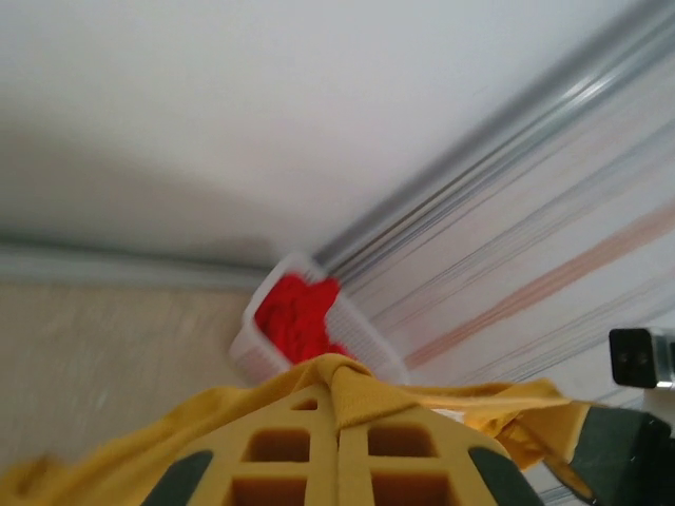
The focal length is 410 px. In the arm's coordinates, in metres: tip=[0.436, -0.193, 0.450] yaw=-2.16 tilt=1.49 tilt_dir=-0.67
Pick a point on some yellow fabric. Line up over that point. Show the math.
Yellow fabric: at (353, 390)
Spot straight below the gripper: (336, 400)
Offset right in the picture: about -0.006 m, ignoring height (the point only appears right of the landing spot because of the viewpoint)
Offset up in the picture: about -0.006 m, ignoring height (the point only appears above the landing spot because of the viewpoint)
Picture right, in the arm's axes = (cos(yaw), sin(yaw)) = (cos(-2.16), sin(-2.16)) = (-0.556, -0.831)
Picture up, in the arm's axes = (-sin(yaw), cos(yaw)) = (0.831, -0.556)
Move = offset right * picture right + offset up * picture up = -0.006 * (-0.556, -0.831) + (-0.006) * (0.831, -0.556) = (-0.002, 0.008) m
Goal = tip + move = (0.436, -0.193) + (-0.002, 0.008) = (0.434, -0.185) m
Length of the move = sqrt((-0.002)^2 + 0.008^2) = 0.008 m
Lined up to begin with (within 0.02 m)? 0.008 < 0.02, so yes
